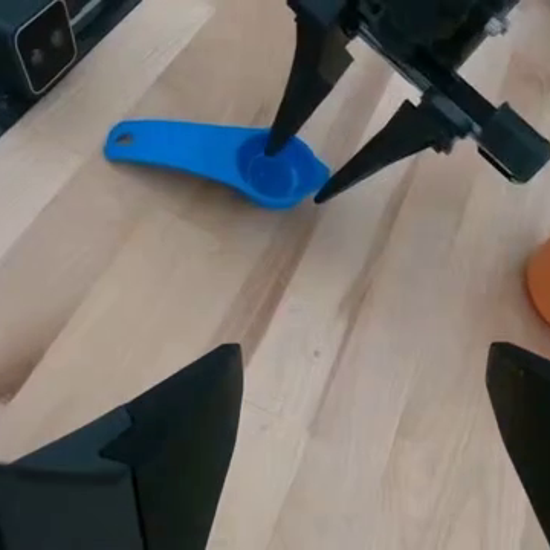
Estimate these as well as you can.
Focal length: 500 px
TCP correction for the blue measuring cup: left by 0.070 m, up by 0.024 m
the blue measuring cup range from camera: 0.288 m
